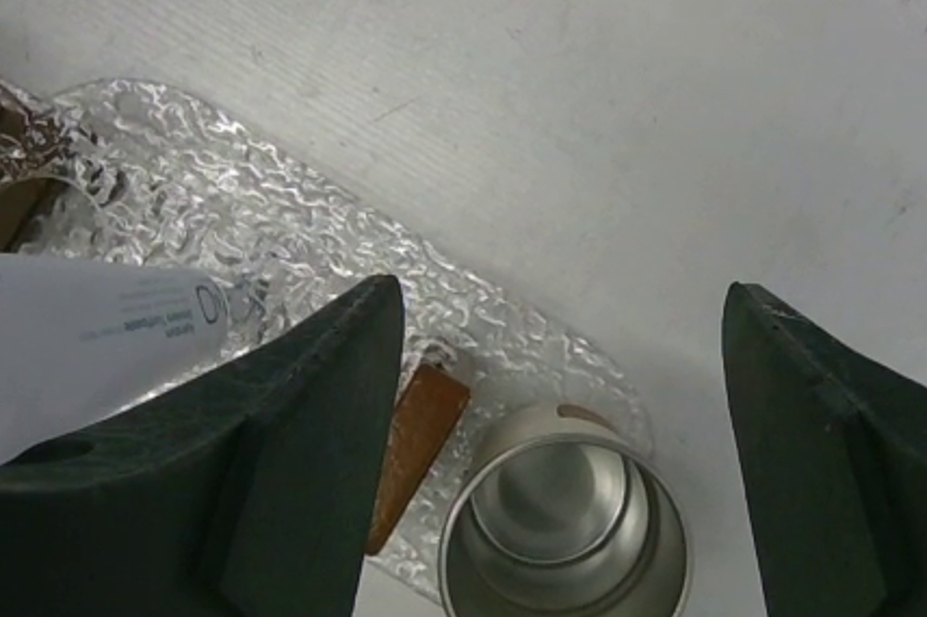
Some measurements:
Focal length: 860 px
Relative to my fingers, the brown block located at x=434, y=401 is on my left.
With respect to the gripper tips, the lateral displacement of the pale toothpaste tube located at x=14, y=349 is 11.0 cm to the left.
Relative to the camera, the brown block located at x=434, y=401 sits at a depth of 26.0 cm.
